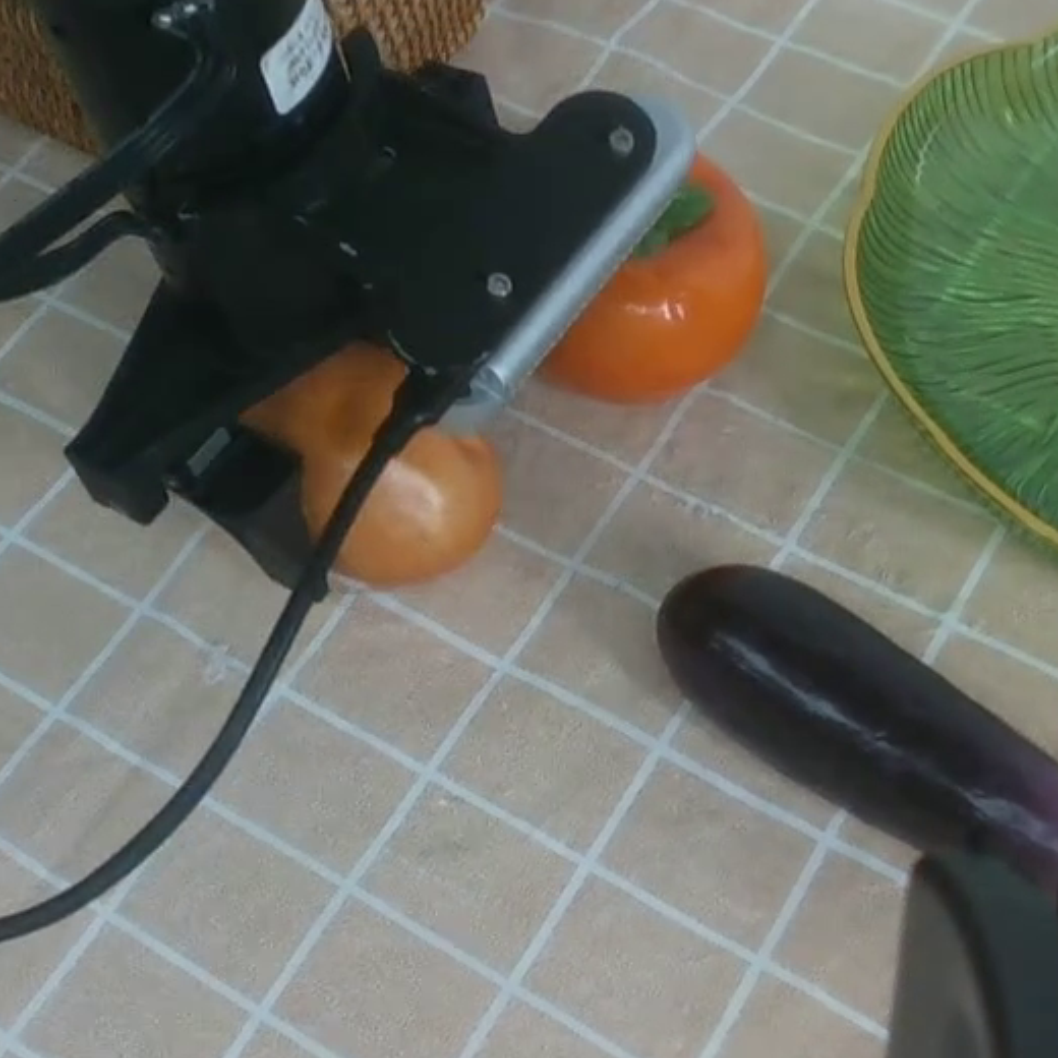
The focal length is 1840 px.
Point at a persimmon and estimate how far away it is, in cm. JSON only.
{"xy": [658, 332], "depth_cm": 52.2}
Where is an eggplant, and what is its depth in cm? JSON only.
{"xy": [812, 688], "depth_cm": 46.6}
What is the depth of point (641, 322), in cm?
52.0
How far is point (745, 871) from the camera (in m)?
0.473
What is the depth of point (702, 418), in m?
0.558
